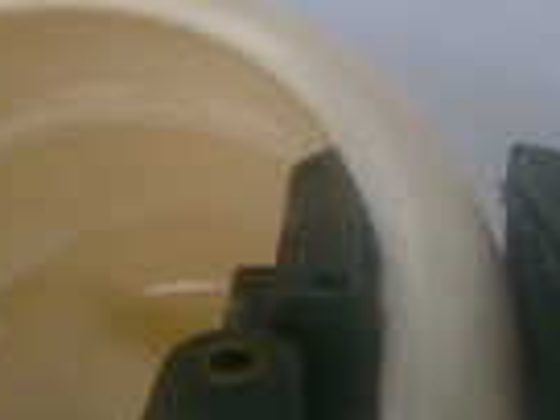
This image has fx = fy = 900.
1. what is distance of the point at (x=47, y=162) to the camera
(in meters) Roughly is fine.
0.13
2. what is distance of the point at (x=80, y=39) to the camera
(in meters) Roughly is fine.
0.10
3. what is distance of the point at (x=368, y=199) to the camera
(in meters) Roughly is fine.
0.09
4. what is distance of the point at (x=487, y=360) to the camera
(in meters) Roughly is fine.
0.08
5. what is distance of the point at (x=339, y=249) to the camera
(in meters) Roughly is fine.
0.08
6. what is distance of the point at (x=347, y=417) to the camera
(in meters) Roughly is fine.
0.08
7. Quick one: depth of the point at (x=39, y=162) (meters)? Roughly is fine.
0.13
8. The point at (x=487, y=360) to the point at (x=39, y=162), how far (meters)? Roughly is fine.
0.08
